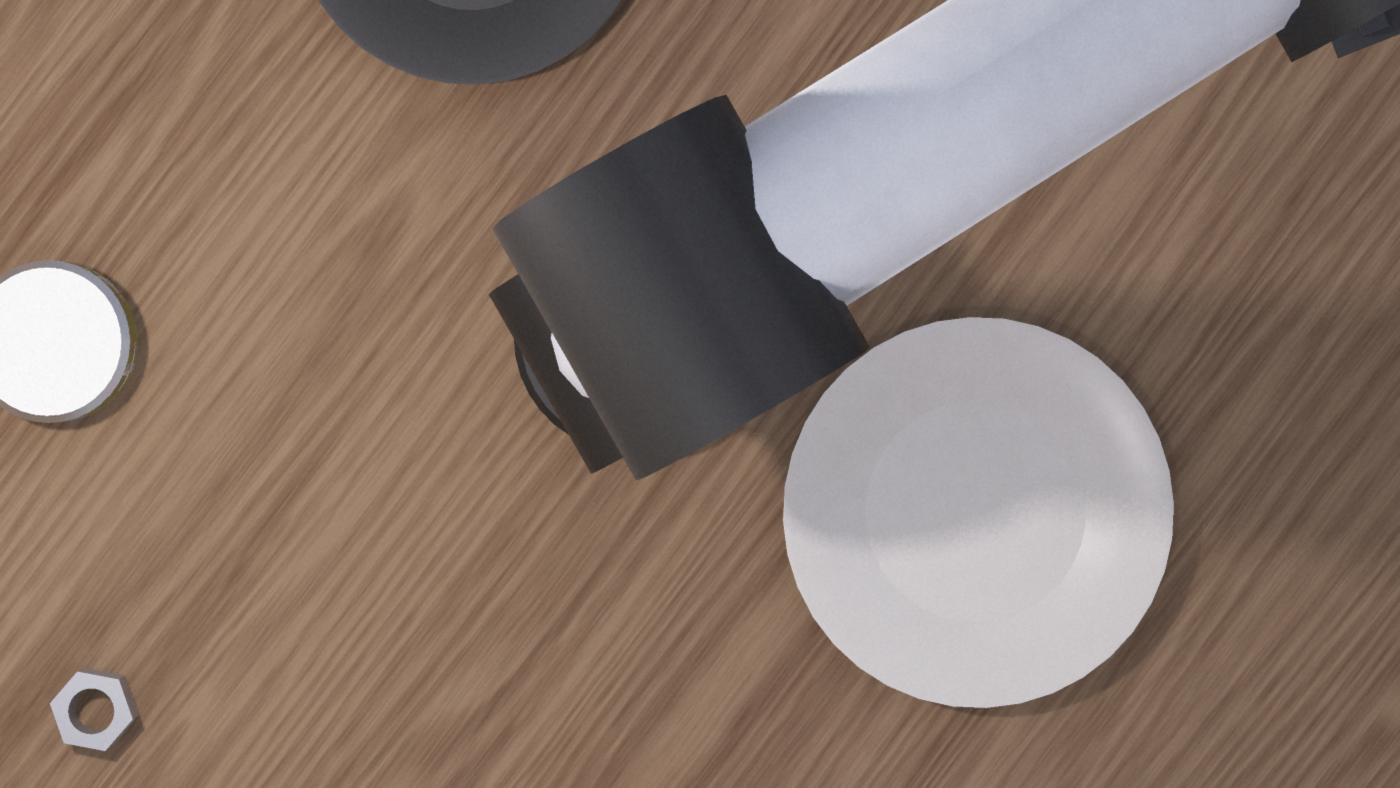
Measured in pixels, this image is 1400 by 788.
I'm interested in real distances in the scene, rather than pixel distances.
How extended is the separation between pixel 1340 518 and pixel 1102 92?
69.0 cm

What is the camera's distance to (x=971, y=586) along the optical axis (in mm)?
1734

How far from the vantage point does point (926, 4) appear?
1733mm

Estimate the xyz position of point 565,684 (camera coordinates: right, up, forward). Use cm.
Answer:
(-7.2, -15.5, 173.8)

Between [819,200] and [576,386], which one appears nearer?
[819,200]

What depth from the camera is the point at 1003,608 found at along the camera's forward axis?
5.691 feet

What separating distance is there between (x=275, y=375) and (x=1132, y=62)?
2.427ft

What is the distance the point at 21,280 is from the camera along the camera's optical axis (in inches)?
66.83

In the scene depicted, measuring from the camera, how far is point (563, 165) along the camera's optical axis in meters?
1.733

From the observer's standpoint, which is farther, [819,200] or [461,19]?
[461,19]

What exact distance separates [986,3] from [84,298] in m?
0.730

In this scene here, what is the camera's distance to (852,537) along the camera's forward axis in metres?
1.730

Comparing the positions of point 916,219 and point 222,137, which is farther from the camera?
point 222,137

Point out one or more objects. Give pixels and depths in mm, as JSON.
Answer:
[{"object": "nut", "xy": [70, 718], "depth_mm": 1719}]

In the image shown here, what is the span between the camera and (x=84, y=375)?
1698mm

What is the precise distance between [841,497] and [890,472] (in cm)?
3.0

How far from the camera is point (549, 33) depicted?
1.719 meters

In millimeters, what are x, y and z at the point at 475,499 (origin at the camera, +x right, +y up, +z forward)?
(-120, -56, 1736)
